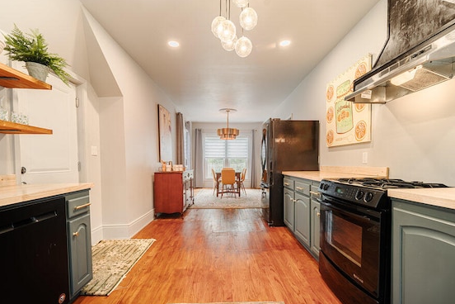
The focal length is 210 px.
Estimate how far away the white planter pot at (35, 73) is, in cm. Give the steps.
Opposite edges: (25, 63), (49, 72)
Physical size: about 19.4 cm
Size in pixels = sqrt((49 - 25)^2 + (72 - 63)^2) = 26 px
Depth = focal length * physical size / size in pixels = 210 * 19.4 / 26 = 156.7 cm
